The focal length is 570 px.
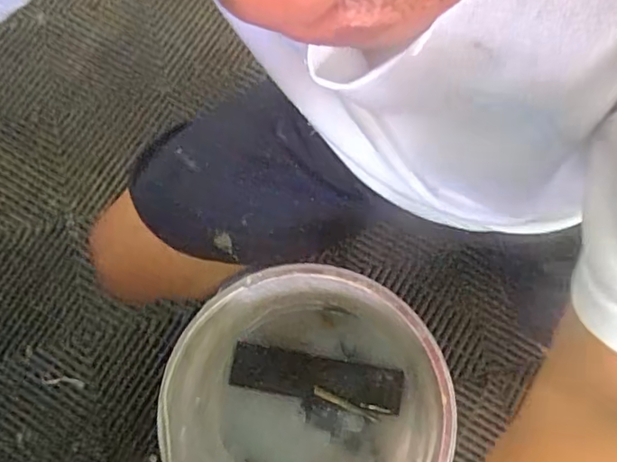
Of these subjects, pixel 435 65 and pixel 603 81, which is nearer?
pixel 603 81

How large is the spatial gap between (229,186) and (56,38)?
1.986 ft

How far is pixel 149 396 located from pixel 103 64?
582mm

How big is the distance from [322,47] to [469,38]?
0.077 m

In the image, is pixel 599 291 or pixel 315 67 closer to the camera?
pixel 599 291

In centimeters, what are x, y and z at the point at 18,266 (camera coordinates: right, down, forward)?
(-47.8, 5.9, 94.3)

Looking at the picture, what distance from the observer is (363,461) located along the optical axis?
74.1 centimetres

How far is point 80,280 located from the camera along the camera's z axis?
92.9 cm

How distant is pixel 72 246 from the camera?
3.110 ft

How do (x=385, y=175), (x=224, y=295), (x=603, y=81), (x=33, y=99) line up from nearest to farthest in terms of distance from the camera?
(x=603, y=81)
(x=385, y=175)
(x=224, y=295)
(x=33, y=99)

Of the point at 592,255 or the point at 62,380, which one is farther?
the point at 62,380

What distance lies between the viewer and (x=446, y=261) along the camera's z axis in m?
0.921

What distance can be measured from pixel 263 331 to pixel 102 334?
0.296m

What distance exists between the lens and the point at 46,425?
0.877 meters

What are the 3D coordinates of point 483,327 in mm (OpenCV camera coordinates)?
(271, 149, 889)

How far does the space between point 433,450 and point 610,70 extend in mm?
473

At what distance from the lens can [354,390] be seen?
2.491ft

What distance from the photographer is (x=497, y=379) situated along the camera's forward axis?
2.827 feet

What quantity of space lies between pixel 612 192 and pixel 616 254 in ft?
0.090

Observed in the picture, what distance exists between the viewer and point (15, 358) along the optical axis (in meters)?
0.901

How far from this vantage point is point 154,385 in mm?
892

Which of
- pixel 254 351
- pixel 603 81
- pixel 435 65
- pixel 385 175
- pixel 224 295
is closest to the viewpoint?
pixel 603 81

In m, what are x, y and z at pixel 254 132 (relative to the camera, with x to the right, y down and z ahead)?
(-0.059, -0.109, 0.632)
